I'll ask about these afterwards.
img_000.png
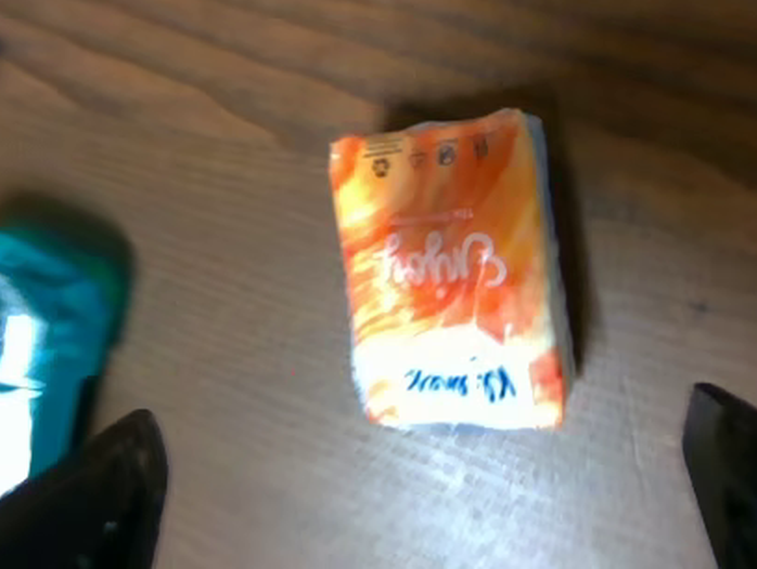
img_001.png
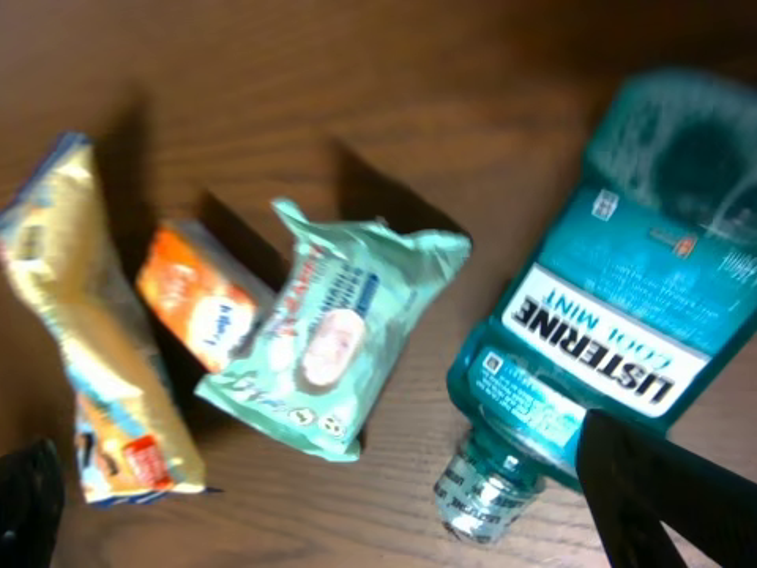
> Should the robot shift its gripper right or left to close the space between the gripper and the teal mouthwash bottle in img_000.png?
Left
